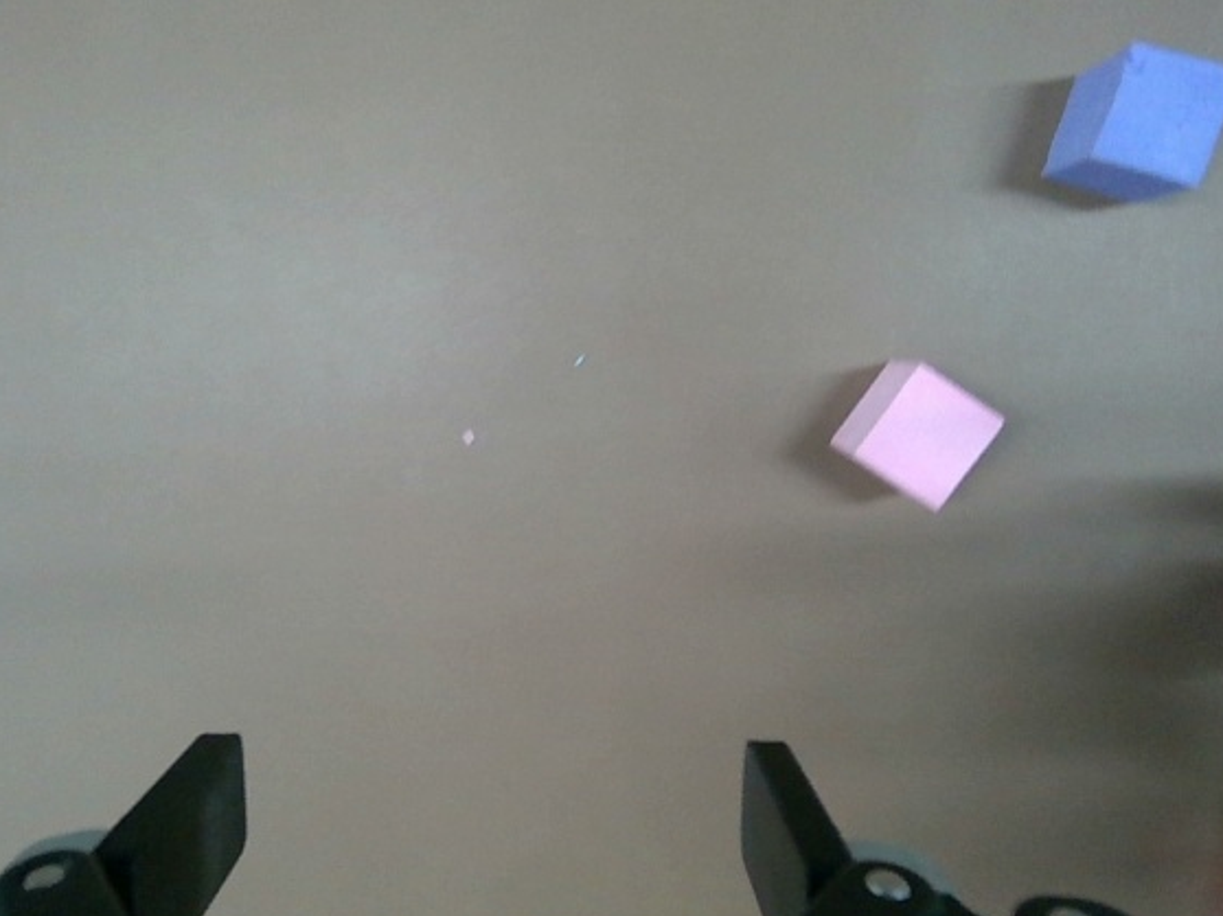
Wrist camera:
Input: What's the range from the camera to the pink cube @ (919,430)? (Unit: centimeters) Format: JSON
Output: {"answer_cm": 48.5}
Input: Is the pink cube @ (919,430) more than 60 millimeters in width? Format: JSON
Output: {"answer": true}
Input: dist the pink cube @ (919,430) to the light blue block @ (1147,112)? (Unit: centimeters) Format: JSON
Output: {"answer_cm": 20.4}
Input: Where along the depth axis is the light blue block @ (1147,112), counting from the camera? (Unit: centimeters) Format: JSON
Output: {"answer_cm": 45.2}
